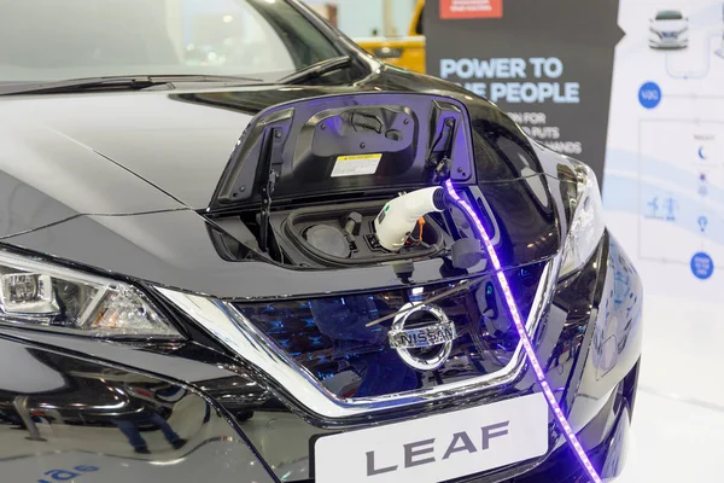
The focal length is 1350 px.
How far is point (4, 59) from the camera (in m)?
3.757
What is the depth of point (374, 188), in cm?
316.6
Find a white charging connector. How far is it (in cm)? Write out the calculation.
Location: (407, 215)
Edges: (378, 238), (443, 188)
Apparent size = √((443 − 378)² + (238 − 188)²) = 82 px
True size ≈ 17.9 cm
Depth = focal length × true size / apparent size = 1350 × 17.9 / 82 = 294.7 cm
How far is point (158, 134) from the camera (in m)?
3.205
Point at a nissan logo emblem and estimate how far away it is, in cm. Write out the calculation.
Location: (422, 336)
Edges: (406, 304), (439, 366)
Apparent size = √((439 − 406)² + (366 − 304)²) = 70 px
True size ≈ 14.6 cm
Depth = focal length × true size / apparent size = 1350 × 14.6 / 70 = 281.6 cm
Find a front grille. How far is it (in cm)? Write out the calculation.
Location: (371, 350)
Edges: (274, 343), (527, 312)
Apparent size = √((527 − 274)² + (343 − 312)²) = 255 px
True size ≈ 52.4 cm
Depth = focal length × true size / apparent size = 1350 × 52.4 / 255 = 277.4 cm
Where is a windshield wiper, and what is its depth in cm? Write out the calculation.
Location: (317, 69)
Edges: (279, 82), (351, 58)
Apparent size = √((351 − 279)² + (82 − 58)²) = 76 px
True size ≈ 22.8 cm
Depth = focal length × true size / apparent size = 1350 × 22.8 / 76 = 405.0 cm
